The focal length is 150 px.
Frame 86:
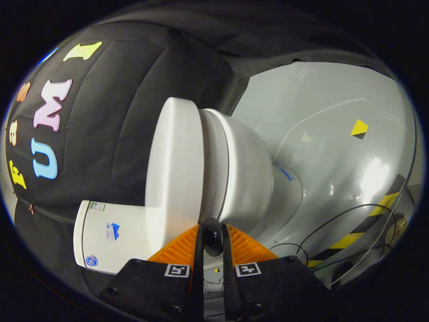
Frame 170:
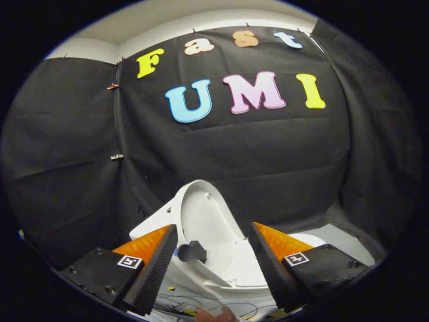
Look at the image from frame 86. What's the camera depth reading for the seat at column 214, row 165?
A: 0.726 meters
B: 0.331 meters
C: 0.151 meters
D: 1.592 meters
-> C
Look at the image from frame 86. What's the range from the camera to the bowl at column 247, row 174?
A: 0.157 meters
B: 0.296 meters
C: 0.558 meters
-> A
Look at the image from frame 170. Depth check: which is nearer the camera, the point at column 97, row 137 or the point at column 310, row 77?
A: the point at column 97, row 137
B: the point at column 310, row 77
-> B
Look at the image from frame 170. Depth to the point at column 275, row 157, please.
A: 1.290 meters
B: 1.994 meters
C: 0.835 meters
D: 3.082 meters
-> C
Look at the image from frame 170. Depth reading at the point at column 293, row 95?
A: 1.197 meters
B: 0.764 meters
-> B
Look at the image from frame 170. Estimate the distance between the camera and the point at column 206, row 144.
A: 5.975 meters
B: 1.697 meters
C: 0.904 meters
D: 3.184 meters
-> C
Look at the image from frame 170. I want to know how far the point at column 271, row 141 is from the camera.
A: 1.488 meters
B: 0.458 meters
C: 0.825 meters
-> C
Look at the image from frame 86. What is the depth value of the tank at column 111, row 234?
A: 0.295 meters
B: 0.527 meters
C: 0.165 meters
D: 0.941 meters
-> A
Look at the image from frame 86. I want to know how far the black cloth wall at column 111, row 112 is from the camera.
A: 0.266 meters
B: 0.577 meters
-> B
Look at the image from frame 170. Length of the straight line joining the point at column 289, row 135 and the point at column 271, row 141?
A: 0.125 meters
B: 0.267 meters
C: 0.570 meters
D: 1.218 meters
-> A
